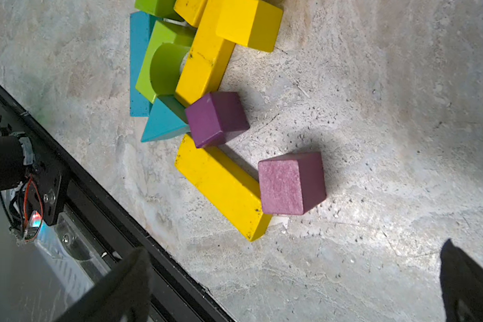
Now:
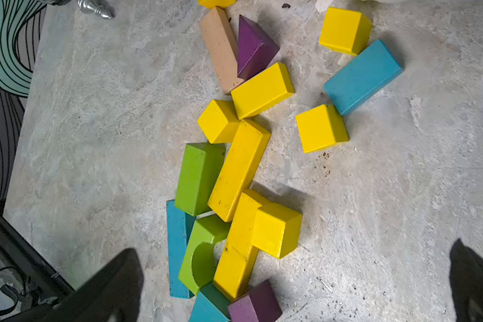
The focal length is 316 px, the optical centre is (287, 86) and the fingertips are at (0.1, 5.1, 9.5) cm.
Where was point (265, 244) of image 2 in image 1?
[232, 32]
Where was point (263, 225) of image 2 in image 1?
[231, 9]
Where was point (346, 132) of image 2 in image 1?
out of view
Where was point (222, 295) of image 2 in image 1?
[182, 104]
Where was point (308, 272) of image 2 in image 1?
[283, 78]
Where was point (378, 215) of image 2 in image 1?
out of view
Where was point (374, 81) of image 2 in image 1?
out of view
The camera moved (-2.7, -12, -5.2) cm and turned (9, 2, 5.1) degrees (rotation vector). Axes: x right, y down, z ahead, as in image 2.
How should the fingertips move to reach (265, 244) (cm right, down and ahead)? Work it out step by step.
Same point in image 1: (232, 32)
Lens distortion: small, but non-square pixels can throw off triangulation
Depth by eye: about 26.4 cm
Right of the camera: about -1.9 cm
Down from the camera: about 12.3 cm
Offset = (right, down, depth) - fingertips = (-1.9, 12.3, 26.4) - (0.1, 5.1, 9.5) = (-2.0, 7.2, 16.9) cm
Between the fingers? no
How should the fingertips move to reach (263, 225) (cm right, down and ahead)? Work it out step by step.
Same point in image 1: (231, 9)
Lens distortion: small, but non-square pixels can throw off triangulation
Depth by eye: about 26.7 cm
Right of the camera: about -2.1 cm
Down from the camera: about 11.0 cm
Offset = (right, down, depth) - fingertips = (-2.1, 11.0, 26.7) - (0.1, 5.1, 9.5) = (-2.2, 5.9, 17.2) cm
Between the fingers? no
